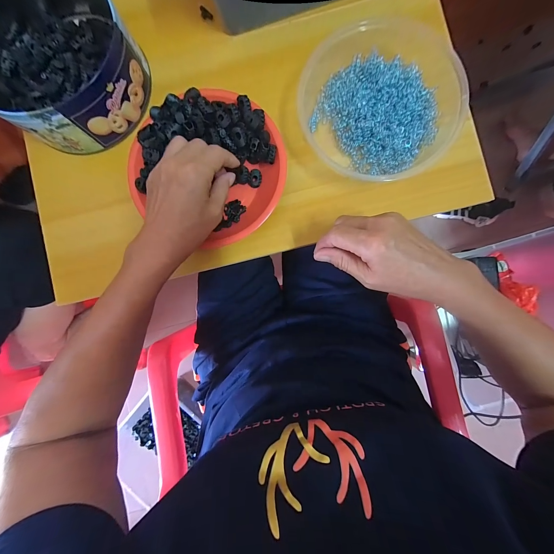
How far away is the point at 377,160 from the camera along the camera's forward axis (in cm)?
30.6

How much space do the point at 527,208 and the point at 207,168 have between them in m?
1.079

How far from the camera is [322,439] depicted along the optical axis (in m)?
0.201

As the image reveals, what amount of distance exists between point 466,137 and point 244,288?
38.4cm

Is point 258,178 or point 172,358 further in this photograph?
point 172,358

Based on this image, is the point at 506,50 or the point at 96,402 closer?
the point at 96,402

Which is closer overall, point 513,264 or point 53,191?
point 53,191

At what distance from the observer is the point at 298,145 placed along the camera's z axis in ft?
1.043

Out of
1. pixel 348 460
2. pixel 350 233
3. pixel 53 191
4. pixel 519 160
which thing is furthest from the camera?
pixel 519 160

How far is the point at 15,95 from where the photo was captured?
0.306 meters

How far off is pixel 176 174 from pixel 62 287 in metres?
0.272

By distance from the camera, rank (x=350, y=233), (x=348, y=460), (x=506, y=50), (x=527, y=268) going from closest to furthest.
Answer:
(x=348, y=460), (x=350, y=233), (x=527, y=268), (x=506, y=50)

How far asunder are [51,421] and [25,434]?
20 millimetres

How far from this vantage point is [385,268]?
0.222 meters

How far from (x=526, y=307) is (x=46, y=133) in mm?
893

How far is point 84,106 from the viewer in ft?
0.898

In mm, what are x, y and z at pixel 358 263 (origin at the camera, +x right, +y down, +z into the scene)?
(84, -14, 247)

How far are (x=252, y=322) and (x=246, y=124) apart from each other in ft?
0.959

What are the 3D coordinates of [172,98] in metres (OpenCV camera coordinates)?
(-0.127, -0.216, 0.292)

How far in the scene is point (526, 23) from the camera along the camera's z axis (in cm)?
80.9

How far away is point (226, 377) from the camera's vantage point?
1.213ft

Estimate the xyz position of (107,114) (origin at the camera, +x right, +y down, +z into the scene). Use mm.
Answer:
(-207, -198, 294)

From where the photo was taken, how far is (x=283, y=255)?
0.511m
